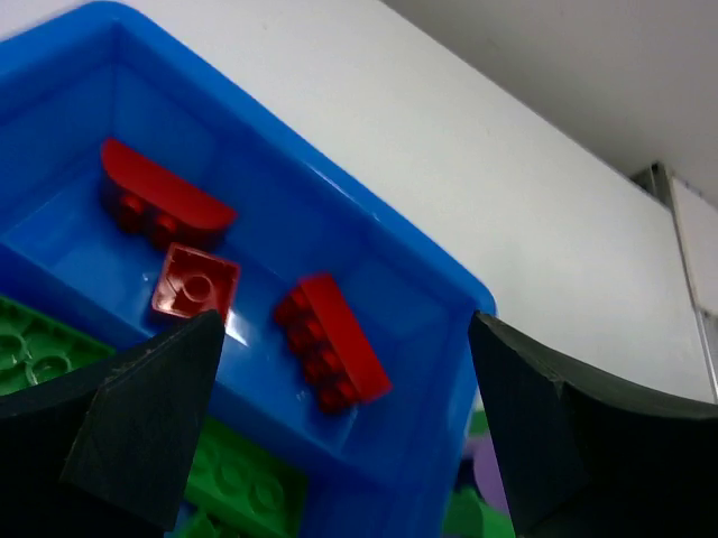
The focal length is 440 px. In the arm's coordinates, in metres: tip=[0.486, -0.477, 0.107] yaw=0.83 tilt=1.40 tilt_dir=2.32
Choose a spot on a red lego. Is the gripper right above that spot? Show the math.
Red lego: at (340, 363)
Where the gripper would land: (277, 383)
Gap right in the image ≈ 0.020 m
Gap up in the image ≈ 0.003 m
Image right, in the arm's axes = (cos(yaw), sin(yaw)) = (cos(0.83), sin(0.83)) = (0.675, 0.738)
Image up, in the arm's axes = (-sin(yaw), cos(yaw)) = (-0.738, 0.675)
Move = gap right × image right + gap up × image up = 0.020 × (0.675, 0.738) + 0.003 × (-0.738, 0.675) = (0.011, 0.017) m
Goal = tip + move = (0.486, -0.477) + (0.011, 0.017) = (0.497, -0.460) m
Length of the move = √(0.011² + 0.017²) = 0.02025 m
Lined up (within 0.02 m)? 0.02025 ≥ 0.02, so no
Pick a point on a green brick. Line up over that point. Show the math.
Green brick: at (240, 484)
Where the gripper would land: (277, 383)
Gap right in the image ≈ -0.015 m
Gap up in the image ≈ -0.046 m
Image right, in the arm's axes = (cos(yaw), sin(yaw)) = (cos(0.83), sin(0.83)) = (0.675, 0.738)
Image up, in the arm's axes = (-sin(yaw), cos(yaw)) = (-0.738, 0.675)
Move = gap right × image right + gap up × image up = -0.015 × (0.675, 0.738) + (-0.046) × (-0.738, 0.675) = (0.024, -0.042) m
Goal = tip + move = (0.486, -0.477) + (0.024, -0.042) = (0.510, -0.519) m
Length of the move = √(0.024² + (-0.042)²) = 0.048 m
Lined up before the move (within 0.02 m)? 0.048 ≥ 0.02, so no
